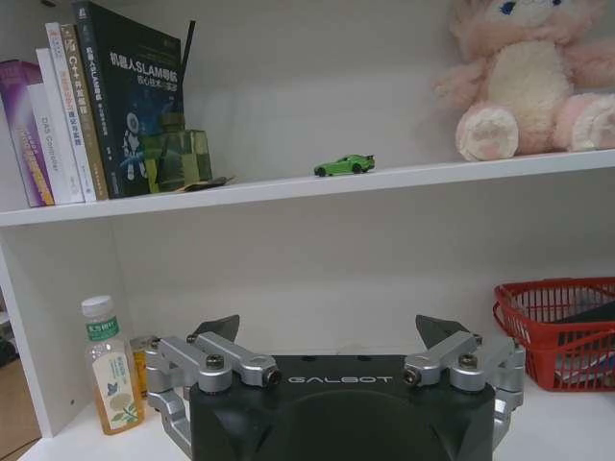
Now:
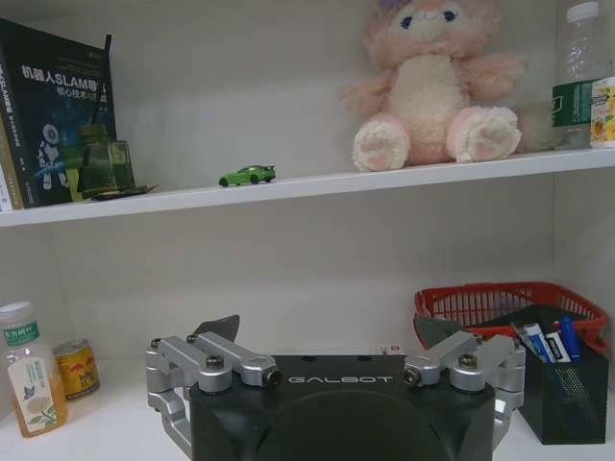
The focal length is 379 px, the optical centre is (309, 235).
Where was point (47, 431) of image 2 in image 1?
[127, 429]
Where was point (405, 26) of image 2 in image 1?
[506, 11]
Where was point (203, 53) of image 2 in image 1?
[278, 41]
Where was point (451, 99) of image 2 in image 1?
[558, 86]
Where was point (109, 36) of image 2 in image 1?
[193, 21]
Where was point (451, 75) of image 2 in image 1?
[556, 62]
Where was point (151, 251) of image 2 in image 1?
[216, 245]
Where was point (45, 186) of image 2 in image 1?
[129, 177]
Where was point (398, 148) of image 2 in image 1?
[513, 136]
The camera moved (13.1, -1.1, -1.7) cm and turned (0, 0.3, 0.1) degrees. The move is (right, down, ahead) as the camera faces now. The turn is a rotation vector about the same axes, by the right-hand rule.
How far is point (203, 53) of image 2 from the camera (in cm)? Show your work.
Match in image 1: (278, 41)
Lens distortion: small
With the camera's turn undone = (278, 41) rotated by (0, -0.3, -0.1) degrees = (276, 41)
Parallax in x = 276 − 203 = 73 px
Pixels from centre = 276 − 309 = -33 px
Depth = (focal length × move right − pixels from centre × move ahead) / parallax = (379 × 13.1 − (-33) × (-1.7)) / 73 = (4964.9 − 56.1) / 73 = 4908.8 / 73 = 67.2 cm
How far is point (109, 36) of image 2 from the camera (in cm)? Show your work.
Match in image 1: (193, 21)
Lens distortion: small
With the camera's turn undone = (193, 21) rotated by (0, -0.3, -0.1) degrees = (190, 21)
Parallax in x = 190 − 109 = 81 px
Pixels from centre = 190 − 309 = -119 px
Depth = (focal length × move right − pixels from centre × move ahead) / parallax = (379 × 13.1 − (-119) × (-1.7)) / 81 = (4964.9 − 202.3) / 81 = 4762.6 / 81 = 58.8 cm
